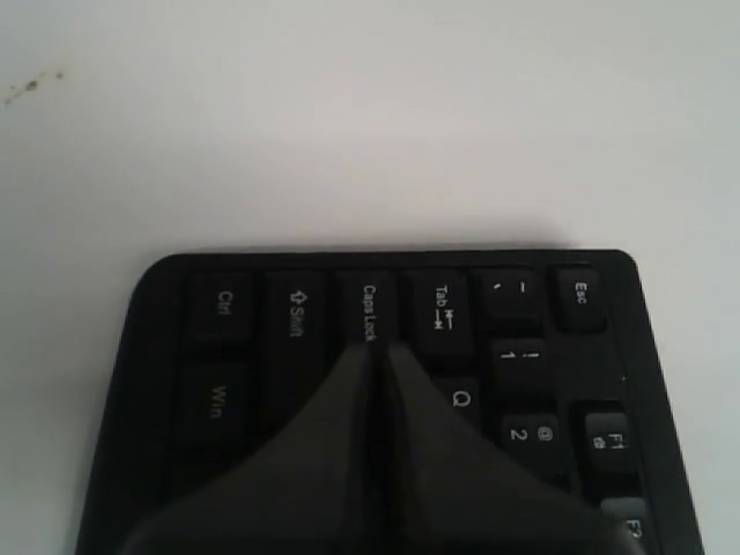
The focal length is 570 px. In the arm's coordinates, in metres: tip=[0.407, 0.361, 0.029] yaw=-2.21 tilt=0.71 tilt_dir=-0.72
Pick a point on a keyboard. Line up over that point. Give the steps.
Keyboard: at (533, 340)
Spot straight below the gripper: (361, 425)
Gap right in the picture ~ 0.043 m
Gap up in the picture ~ 0.021 m
Picture right, in the arm's axes = (cos(yaw), sin(yaw)) = (cos(-2.21), sin(-2.21)) = (-0.597, -0.803)
Picture up, in the arm's axes = (-sin(yaw), cos(yaw)) = (0.803, -0.597)
Move = gap right * picture right + gap up * picture up = 0.043 * (-0.597, -0.803) + 0.021 * (0.803, -0.597) = (-0.009, -0.047) m
New position = tip + move = (0.407, 0.361) + (-0.009, -0.047) = (0.398, 0.314) m
Distance to move = sqrt((-0.009)**2 + (-0.047)**2) = 0.048 m
Already lined up (within 0.02 m)? 0.048 >= 0.02, so no
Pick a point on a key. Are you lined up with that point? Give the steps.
Key: at (294, 341)
Spot straight below the gripper: (361, 425)
Gap right in the picture ~ -0.018 m
Gap up in the picture ~ 0.019 m
Picture right, in the arm's axes = (cos(yaw), sin(yaw)) = (cos(-2.21), sin(-2.21)) = (-0.597, -0.803)
Picture up, in the arm's axes = (-sin(yaw), cos(yaw)) = (0.803, -0.597)
Move = gap right * picture right + gap up * picture up = -0.018 * (-0.597, -0.803) + 0.019 * (0.803, -0.597) = (0.026, 0.003) m
New position = tip + move = (0.407, 0.361) + (0.026, 0.003) = (0.433, 0.364) m
Distance to move = sqrt(0.026**2 + 0.003**2) = 0.026 m
Lined up (within 0.02 m)? 0.026 >= 0.02, so no
